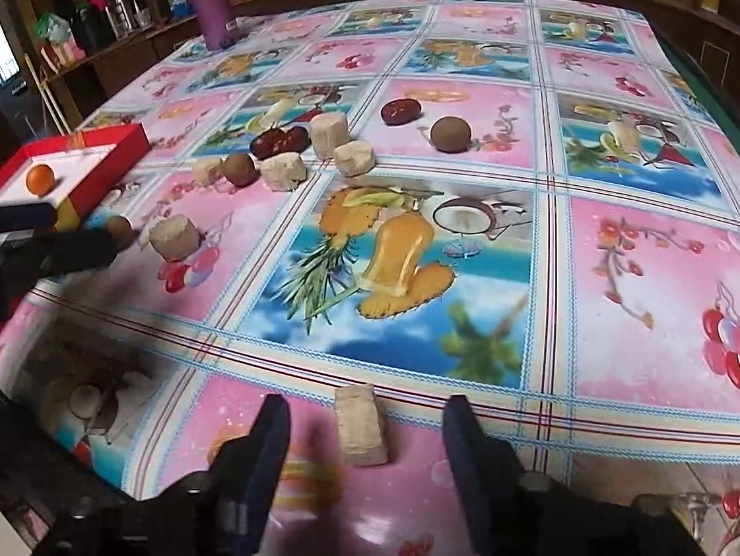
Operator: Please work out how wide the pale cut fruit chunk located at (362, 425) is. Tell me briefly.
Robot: Around 1.5 centimeters across.
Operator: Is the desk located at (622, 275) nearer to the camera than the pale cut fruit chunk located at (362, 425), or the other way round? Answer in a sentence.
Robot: The pale cut fruit chunk is nearer.
